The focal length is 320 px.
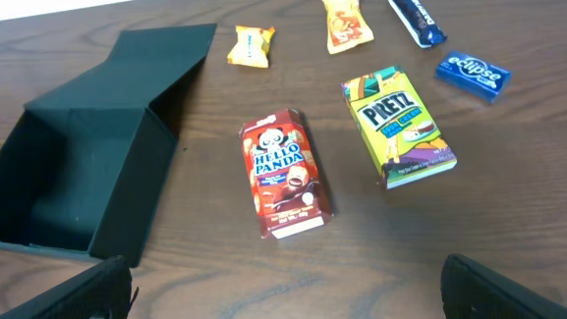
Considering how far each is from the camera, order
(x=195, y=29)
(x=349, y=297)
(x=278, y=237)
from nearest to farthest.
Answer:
(x=349, y=297) < (x=278, y=237) < (x=195, y=29)

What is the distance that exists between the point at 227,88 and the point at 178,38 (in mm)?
165

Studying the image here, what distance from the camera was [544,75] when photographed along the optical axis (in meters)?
0.39

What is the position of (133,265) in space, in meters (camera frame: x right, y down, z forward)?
(-0.178, 0.126, 0.373)

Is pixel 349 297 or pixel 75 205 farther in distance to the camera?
pixel 75 205

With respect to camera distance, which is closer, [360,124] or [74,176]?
[360,124]

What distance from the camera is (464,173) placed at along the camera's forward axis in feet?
1.16

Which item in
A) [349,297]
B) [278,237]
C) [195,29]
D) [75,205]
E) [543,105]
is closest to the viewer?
[349,297]

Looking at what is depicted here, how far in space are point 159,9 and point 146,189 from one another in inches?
16.11

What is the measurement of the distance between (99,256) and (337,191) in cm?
26.5

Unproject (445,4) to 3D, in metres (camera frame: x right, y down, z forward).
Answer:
(0.244, -0.233, 0.479)

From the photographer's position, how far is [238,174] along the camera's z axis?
0.41m

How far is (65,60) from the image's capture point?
601 mm

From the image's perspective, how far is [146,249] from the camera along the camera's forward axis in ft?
1.26

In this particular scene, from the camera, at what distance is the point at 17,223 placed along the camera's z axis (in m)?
0.43

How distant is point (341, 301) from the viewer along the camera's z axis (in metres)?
0.32

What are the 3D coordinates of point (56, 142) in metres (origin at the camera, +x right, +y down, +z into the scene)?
(-0.344, -0.025, 0.477)

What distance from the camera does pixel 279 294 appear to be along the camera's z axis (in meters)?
0.33

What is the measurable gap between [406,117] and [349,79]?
0.373ft

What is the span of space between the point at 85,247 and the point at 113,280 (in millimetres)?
384

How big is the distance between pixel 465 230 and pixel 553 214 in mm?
86

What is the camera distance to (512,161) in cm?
35.0

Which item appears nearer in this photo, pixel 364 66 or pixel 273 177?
pixel 273 177
